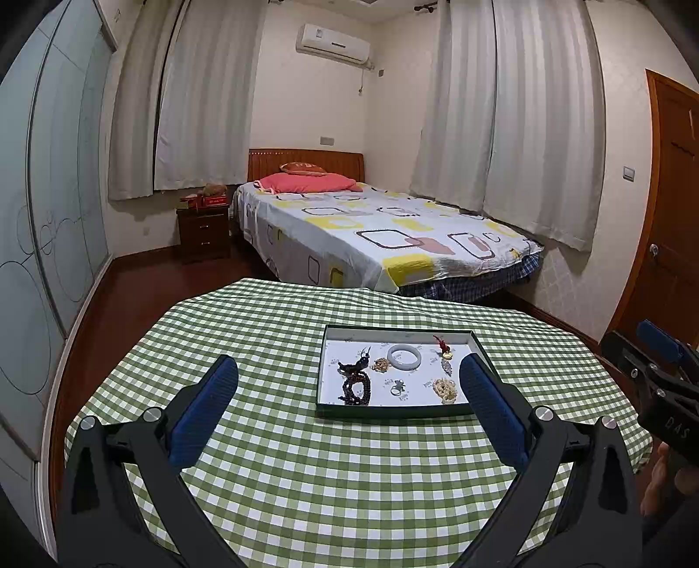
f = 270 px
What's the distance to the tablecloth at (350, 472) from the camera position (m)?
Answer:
The depth is 0.296 m.
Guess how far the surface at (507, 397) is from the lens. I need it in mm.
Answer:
77 mm.
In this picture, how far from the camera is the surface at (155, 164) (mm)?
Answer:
Maybe 1682 mm.
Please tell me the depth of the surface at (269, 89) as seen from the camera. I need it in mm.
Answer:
Estimated at 2102 mm.
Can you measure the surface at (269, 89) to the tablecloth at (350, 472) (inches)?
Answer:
Approximately 115.9 in.
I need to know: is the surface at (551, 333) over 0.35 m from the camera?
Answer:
yep
